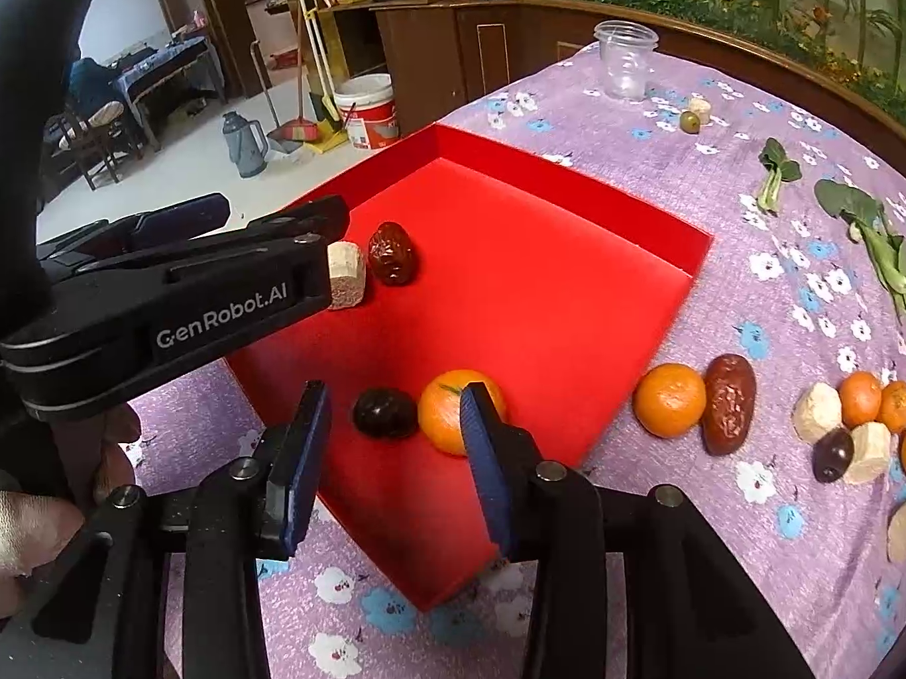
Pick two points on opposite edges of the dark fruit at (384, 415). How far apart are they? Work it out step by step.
Real size ≈ 2.2 cm
Opposite edges: (384, 387), (384, 438)
Apparent size = 438 − 387 = 51 px
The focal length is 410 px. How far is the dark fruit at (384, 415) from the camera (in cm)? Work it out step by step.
Distance from the camera = focal length × real size ÷ apparent size = 410 × 2.2 ÷ 51 = 17.7 cm
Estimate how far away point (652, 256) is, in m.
0.220
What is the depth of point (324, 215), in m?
0.154
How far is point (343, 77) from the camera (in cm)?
195.8
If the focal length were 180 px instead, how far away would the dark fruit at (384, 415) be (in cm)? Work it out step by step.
Distance from the camera = focal length × real size ÷ apparent size = 180 × 2.2 ÷ 51 = 7.8 cm
